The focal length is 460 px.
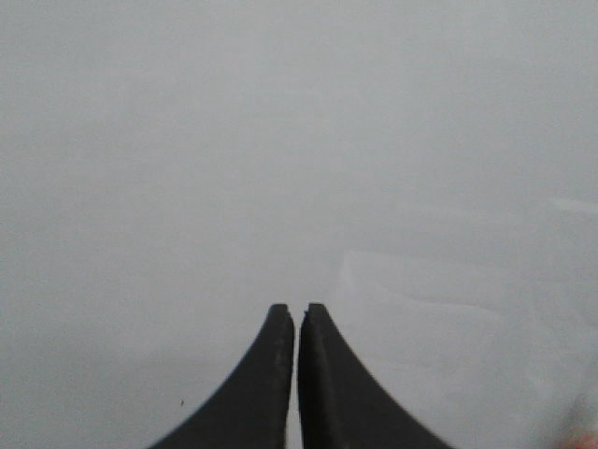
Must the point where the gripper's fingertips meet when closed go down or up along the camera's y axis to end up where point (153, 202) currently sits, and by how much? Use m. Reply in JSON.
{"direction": "up", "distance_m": 0.035}

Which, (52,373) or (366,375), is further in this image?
(52,373)

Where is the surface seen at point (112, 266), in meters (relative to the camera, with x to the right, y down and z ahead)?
(-0.095, 0.031, 0.235)

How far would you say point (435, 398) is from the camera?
22.9 cm

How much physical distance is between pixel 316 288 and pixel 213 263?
0.055m

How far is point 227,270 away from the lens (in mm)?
236

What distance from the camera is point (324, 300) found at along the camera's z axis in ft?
0.789

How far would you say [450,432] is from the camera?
0.230 meters

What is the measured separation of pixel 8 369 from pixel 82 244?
0.069m

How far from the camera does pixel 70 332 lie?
230 millimetres

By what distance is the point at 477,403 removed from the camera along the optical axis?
0.234 meters

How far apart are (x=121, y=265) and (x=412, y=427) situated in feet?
0.653

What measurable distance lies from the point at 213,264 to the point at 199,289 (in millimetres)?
14

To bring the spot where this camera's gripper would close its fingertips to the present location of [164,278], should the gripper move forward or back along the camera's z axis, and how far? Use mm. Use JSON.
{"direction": "forward", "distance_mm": 118}

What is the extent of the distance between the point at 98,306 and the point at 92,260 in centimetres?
2.3

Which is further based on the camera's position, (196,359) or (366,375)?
(196,359)

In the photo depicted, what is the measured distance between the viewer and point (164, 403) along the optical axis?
0.232 meters

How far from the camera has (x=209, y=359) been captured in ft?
0.749

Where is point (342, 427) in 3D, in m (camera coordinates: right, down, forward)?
(0.006, 0.031, 0.066)

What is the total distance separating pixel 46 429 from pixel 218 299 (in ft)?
0.346

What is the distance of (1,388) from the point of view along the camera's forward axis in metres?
0.228

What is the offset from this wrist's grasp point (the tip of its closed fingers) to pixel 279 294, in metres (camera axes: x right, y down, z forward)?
(-0.010, 0.012, 0.121)

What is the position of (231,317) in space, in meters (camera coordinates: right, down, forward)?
(-0.035, 0.056, 0.233)

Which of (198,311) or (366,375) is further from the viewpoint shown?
(198,311)

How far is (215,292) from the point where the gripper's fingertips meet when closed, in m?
0.126
